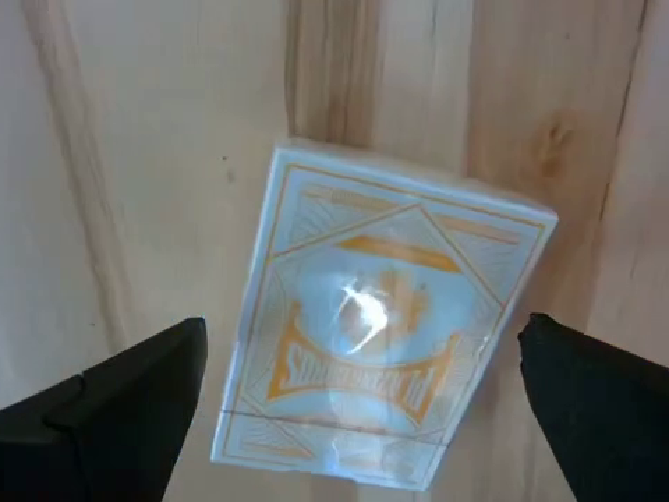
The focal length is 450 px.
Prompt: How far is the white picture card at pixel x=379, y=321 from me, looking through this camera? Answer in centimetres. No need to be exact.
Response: Looks like 11 cm.

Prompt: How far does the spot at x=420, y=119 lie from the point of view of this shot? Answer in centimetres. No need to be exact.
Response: Somewhere near 11 cm.

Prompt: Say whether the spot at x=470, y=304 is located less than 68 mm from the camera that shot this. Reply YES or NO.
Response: NO

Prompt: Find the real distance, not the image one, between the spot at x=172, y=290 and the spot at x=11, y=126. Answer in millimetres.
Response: The distance is about 56 mm.

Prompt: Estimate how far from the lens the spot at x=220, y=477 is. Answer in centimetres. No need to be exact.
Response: It's roughly 15 cm from the lens.

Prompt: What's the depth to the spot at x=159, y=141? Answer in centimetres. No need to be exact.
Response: Estimated at 11 cm.

